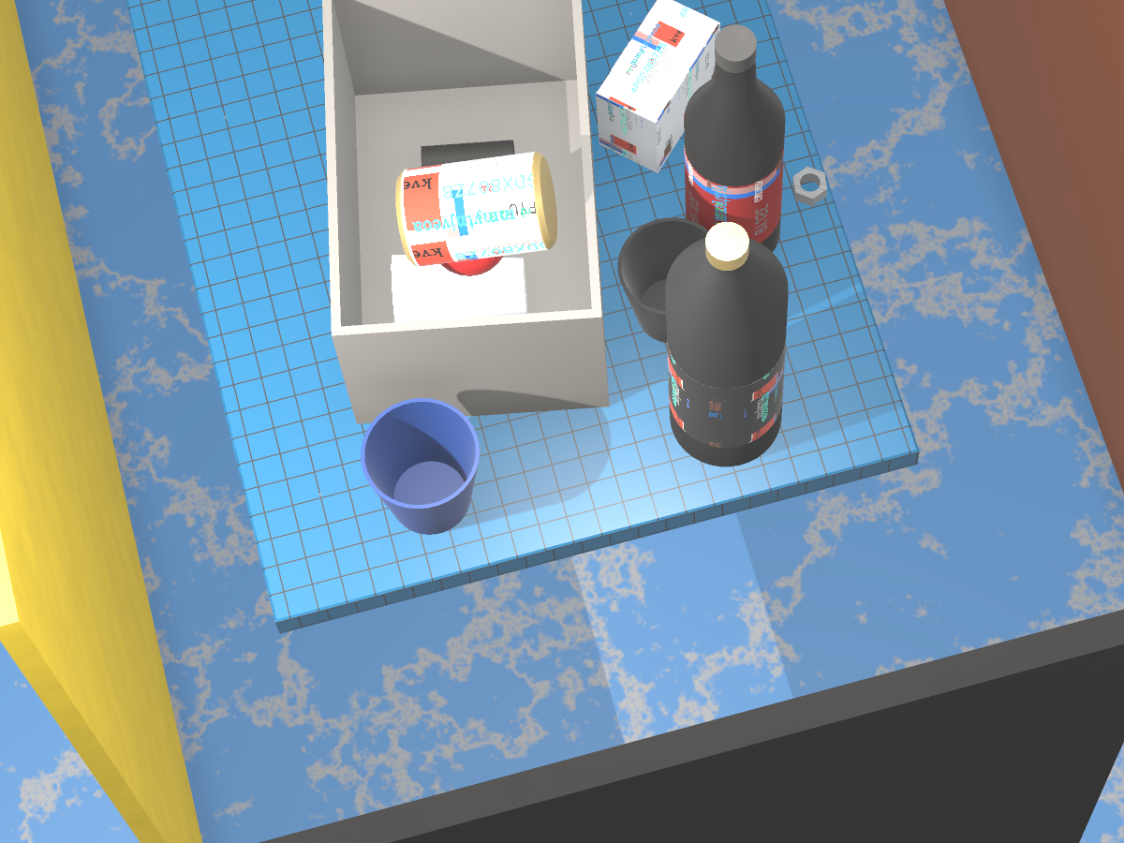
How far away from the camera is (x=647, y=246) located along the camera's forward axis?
7.729 feet

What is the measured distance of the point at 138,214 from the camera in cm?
334.1

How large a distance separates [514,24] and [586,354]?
296 mm

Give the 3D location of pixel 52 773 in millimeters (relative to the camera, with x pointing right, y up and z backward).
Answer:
(-525, -363, -3097)

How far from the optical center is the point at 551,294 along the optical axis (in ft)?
7.883

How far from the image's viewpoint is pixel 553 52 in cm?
243.4

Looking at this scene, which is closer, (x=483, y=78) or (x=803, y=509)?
(x=483, y=78)

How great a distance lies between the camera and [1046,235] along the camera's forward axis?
320.0 centimetres

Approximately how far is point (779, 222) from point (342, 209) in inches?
13.92

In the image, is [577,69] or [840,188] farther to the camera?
[840,188]

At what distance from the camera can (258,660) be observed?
10.280ft

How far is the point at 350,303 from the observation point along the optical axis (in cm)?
231.1

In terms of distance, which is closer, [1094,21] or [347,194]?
[347,194]

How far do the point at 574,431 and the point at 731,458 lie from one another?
0.127 meters

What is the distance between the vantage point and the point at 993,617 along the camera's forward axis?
10.216 ft

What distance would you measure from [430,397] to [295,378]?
4.93 inches

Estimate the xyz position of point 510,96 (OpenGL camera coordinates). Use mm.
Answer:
(-42, 268, -2474)

